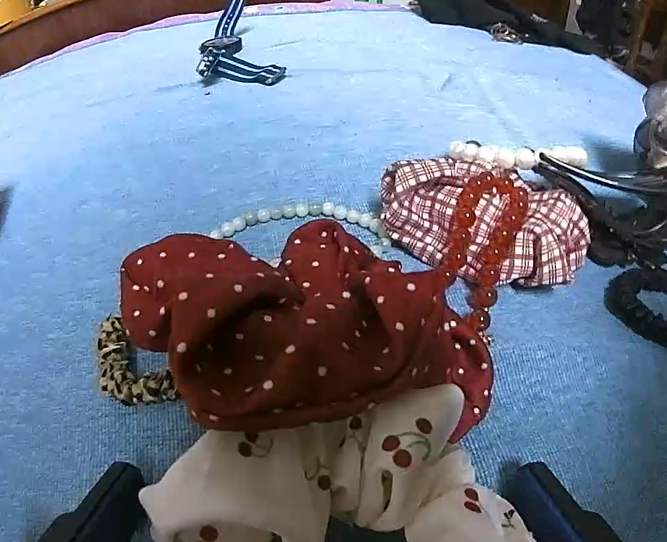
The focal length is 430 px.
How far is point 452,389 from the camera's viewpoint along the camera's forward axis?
84 millimetres

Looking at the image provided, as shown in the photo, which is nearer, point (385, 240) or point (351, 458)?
point (351, 458)

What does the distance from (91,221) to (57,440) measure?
0.114 m

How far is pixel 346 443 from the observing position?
0.079 meters

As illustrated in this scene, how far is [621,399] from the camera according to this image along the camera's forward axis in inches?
4.70

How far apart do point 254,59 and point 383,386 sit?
35.6 cm

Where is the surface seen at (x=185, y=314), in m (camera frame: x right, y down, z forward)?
(-0.027, 0.007, 0.077)

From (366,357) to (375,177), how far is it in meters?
0.142

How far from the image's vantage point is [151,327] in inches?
3.53

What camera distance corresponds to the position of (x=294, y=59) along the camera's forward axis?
345 millimetres

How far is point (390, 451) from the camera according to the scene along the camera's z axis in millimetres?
75

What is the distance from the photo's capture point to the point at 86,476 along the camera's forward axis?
10.1cm

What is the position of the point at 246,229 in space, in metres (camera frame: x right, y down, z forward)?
(-0.036, -0.018, 0.177)

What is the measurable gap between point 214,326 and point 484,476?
84 mm

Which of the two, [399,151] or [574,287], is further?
[399,151]

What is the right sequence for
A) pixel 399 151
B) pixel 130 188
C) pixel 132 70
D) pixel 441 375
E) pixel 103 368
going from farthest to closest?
pixel 132 70
pixel 399 151
pixel 130 188
pixel 103 368
pixel 441 375

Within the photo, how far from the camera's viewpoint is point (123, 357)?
129 mm

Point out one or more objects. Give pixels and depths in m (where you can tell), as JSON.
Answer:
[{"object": "pearl bracelet", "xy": [516, 155]}, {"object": "red-and-white checked scrunchie", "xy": [530, 231], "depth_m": 0.143}, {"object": "blue cloth-covered tabletop", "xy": [649, 434], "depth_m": 0.109}, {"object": "dark red polka-dot scrunchie", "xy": [307, 329], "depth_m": 0.077}, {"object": "small black scrunchie", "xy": [660, 308], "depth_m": 0.149}, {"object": "navy striped-strap watch", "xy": [229, 48]}]
